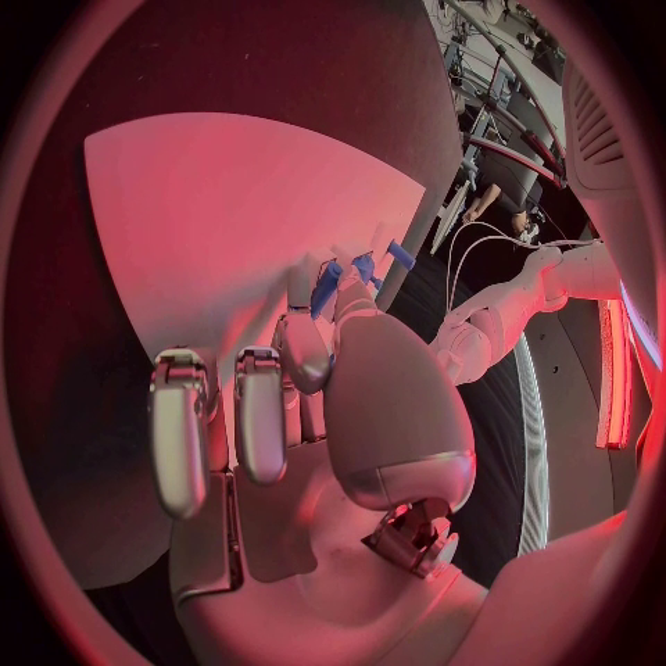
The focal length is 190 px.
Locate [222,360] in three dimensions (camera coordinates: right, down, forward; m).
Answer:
(-0.071, 0.015, 0.113)

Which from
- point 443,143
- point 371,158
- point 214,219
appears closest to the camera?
point 214,219

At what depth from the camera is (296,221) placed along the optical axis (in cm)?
10.5

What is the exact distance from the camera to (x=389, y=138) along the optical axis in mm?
126

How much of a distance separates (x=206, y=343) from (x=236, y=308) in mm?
25

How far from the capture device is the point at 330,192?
11.4cm

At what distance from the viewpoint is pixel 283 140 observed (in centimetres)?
6.9

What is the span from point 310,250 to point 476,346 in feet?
0.970

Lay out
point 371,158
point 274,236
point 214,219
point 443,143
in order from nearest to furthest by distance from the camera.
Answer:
point 214,219 → point 274,236 → point 371,158 → point 443,143

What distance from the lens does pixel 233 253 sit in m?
0.083

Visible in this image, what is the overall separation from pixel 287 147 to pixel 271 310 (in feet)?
0.282

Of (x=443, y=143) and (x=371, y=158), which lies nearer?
(x=371, y=158)

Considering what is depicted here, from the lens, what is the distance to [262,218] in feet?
0.282

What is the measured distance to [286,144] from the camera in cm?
7.2

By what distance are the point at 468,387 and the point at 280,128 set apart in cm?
160.5

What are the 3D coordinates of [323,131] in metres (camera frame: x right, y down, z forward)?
(-0.002, -0.091, 0.082)

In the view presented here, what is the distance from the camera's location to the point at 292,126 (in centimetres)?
6.8

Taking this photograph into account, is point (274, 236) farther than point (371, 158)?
No

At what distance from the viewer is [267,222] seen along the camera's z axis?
0.294 ft

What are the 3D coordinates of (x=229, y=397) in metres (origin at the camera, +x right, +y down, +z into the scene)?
(-0.083, 0.044, 0.142)

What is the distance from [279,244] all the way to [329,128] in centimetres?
6.4

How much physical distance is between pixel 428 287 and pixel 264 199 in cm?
196.6

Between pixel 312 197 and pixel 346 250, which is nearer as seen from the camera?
pixel 312 197
